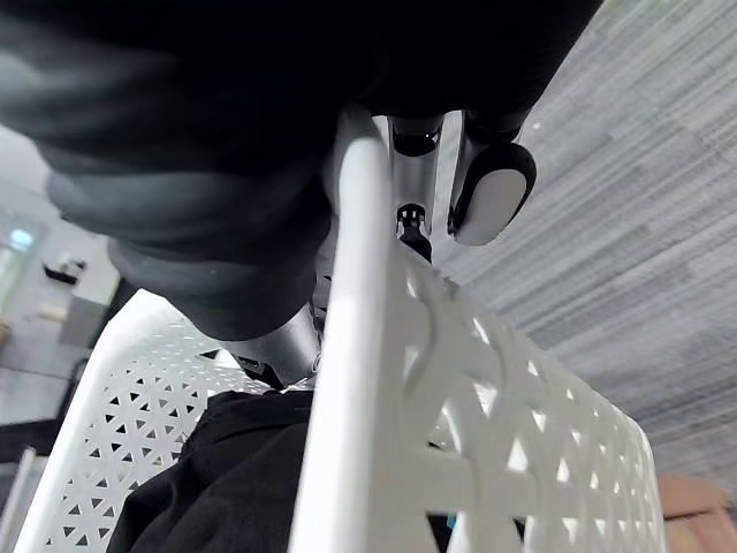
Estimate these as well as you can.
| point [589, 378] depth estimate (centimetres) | 61.4 |
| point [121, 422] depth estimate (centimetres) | 19.9 |
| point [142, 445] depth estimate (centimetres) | 20.3 |
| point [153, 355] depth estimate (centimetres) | 20.4 |
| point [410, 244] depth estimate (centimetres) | 14.5 |
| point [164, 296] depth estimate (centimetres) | 6.4 |
